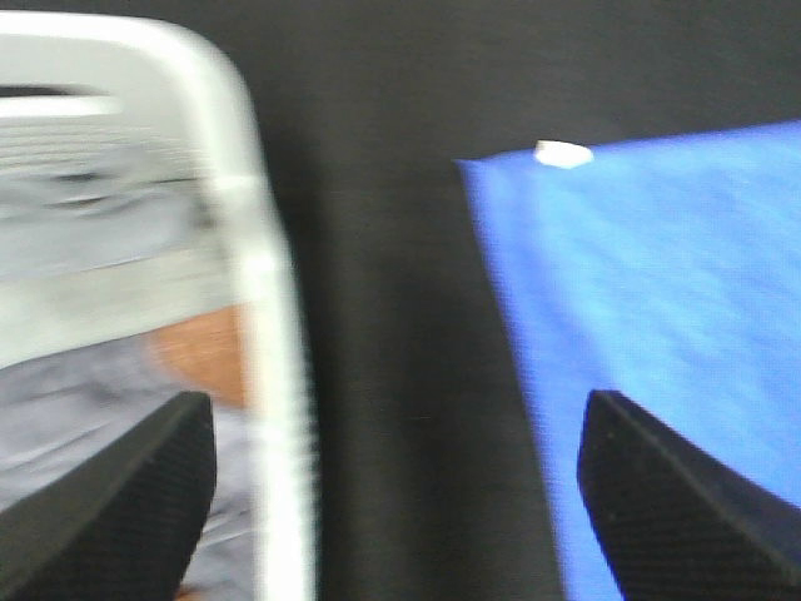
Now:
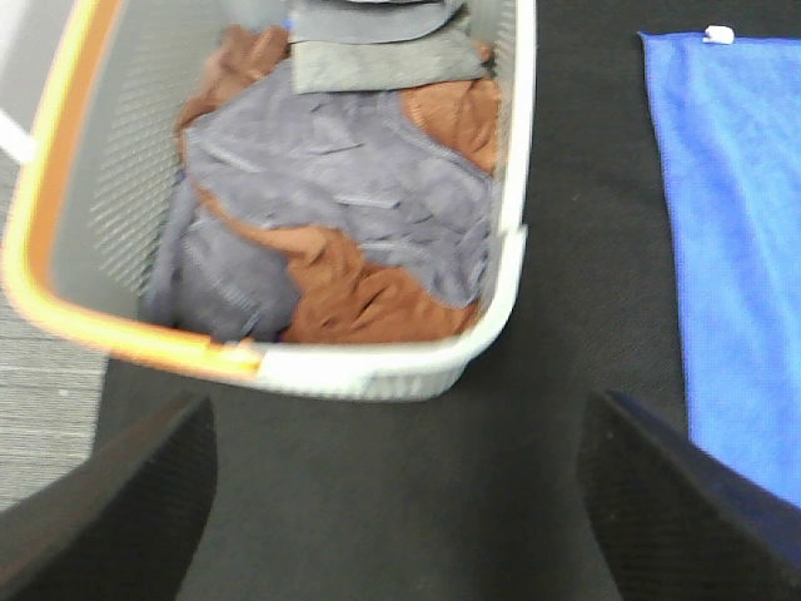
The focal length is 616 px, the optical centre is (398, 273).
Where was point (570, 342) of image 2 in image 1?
out of view
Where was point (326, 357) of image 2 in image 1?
out of view
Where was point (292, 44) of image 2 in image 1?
out of view
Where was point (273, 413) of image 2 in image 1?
out of view
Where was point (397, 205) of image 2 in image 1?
hidden
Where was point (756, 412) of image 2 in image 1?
out of view
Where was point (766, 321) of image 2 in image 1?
hidden
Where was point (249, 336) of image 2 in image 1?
out of view
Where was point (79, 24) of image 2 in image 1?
out of view
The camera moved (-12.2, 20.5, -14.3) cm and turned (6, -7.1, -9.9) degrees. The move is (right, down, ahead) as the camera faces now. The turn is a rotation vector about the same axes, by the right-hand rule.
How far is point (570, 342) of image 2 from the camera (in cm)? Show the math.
In image 1: out of view, so can't triangulate
Depth ≈ 48.1 cm
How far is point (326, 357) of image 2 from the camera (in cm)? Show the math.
In image 1: out of view, so can't triangulate
Depth ≈ 29.2 cm
